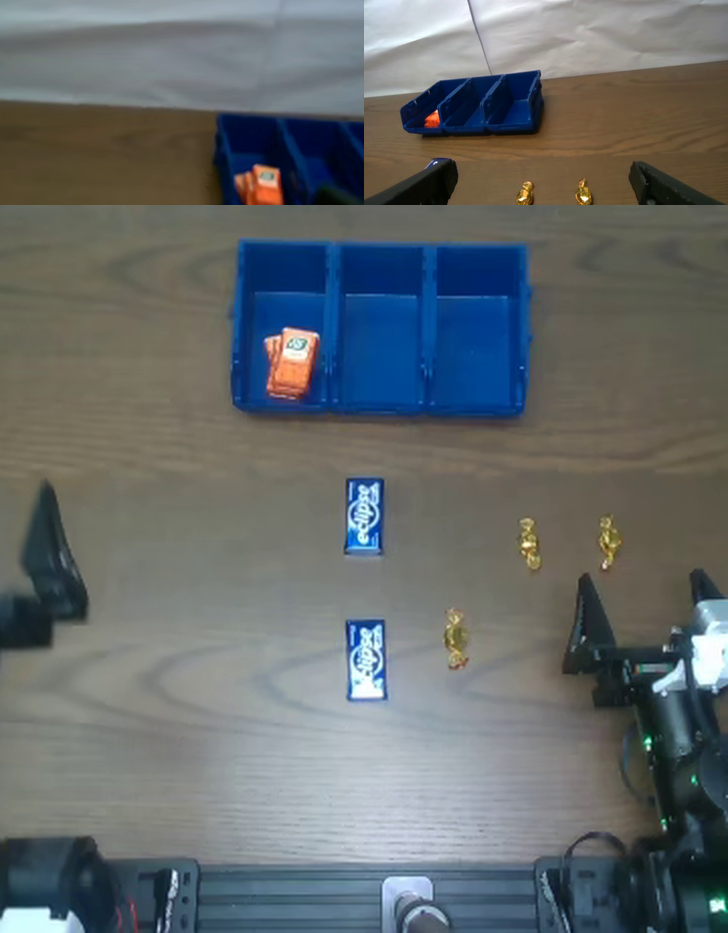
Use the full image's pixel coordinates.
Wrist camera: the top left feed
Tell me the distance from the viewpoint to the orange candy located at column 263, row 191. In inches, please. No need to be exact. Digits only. 19
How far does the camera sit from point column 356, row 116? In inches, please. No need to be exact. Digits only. 29
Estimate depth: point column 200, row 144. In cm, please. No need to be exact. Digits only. 63
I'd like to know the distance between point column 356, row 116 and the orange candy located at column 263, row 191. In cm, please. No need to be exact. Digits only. 36
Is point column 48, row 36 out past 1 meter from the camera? No
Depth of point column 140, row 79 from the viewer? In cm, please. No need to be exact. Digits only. 66
